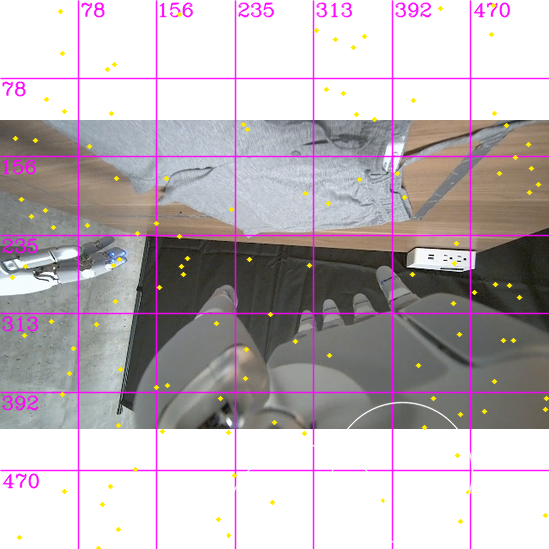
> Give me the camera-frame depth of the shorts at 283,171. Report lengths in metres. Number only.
0.301
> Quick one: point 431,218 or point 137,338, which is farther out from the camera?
point 137,338
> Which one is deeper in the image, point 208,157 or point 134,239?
point 134,239
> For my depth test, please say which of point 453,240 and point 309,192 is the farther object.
point 453,240
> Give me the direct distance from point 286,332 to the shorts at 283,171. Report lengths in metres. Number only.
0.537
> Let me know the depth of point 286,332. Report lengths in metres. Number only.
0.722
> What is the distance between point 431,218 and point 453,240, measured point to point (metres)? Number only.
0.159
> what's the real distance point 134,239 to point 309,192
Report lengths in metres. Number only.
1.132
